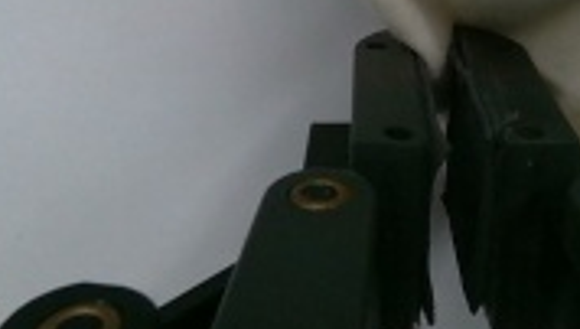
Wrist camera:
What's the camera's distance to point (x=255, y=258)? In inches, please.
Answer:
2.6 inches
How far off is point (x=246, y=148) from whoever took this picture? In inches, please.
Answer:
4.9 inches
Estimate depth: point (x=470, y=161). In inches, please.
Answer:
3.3 inches
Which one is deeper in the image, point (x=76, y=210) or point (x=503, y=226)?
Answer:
Point (x=76, y=210)
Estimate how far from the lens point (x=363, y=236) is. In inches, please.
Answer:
2.7 inches
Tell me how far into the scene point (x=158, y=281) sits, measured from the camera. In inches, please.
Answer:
4.7 inches
